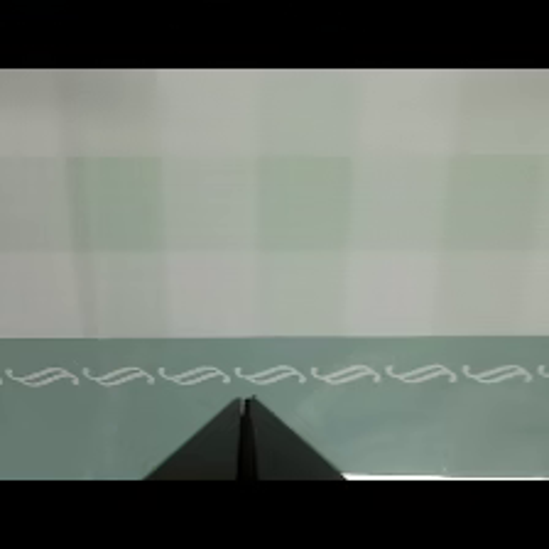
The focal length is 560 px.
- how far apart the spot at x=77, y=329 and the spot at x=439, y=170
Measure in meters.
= 0.183
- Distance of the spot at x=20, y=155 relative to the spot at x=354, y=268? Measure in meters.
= 0.157
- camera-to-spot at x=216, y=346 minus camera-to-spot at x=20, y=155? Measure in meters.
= 0.037
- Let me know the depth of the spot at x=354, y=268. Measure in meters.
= 0.264
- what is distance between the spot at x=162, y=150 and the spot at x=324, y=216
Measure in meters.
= 0.078
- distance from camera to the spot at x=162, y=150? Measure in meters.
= 0.242
